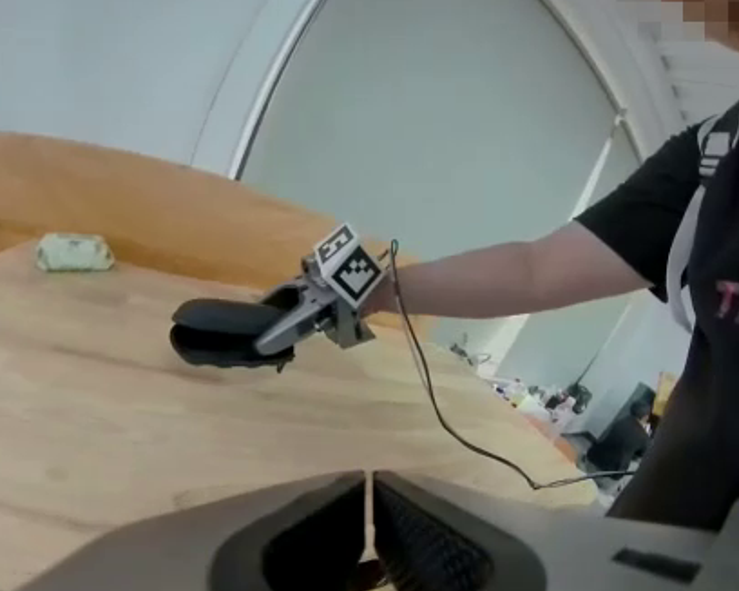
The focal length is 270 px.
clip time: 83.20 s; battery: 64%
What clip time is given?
The clip time given is 83.20 s.
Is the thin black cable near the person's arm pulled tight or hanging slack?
The cable is hanging slack in a loose curve.
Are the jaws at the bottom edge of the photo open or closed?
Closed, or very nearly so
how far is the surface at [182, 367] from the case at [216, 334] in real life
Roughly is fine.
4 inches.
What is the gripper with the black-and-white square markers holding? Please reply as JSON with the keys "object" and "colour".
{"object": "case", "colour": "black"}
